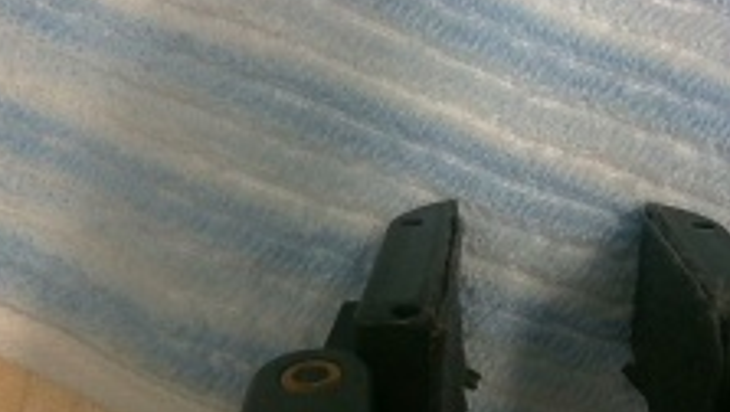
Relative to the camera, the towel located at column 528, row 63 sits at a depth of 12 cm.
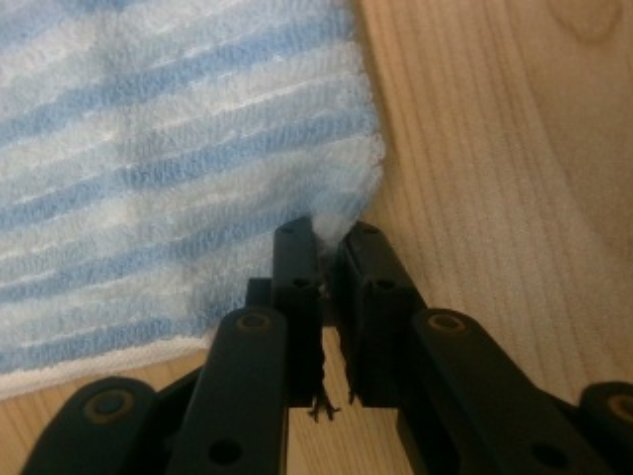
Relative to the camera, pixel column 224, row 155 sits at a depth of 9 cm.
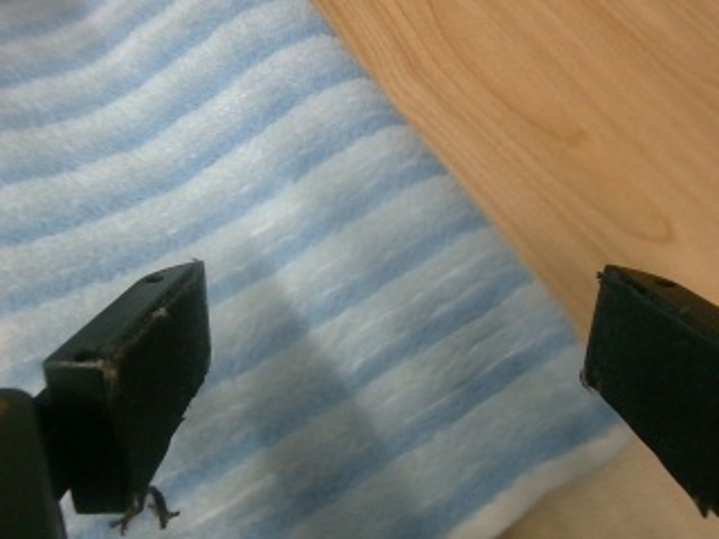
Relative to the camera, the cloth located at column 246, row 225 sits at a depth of 14 cm.
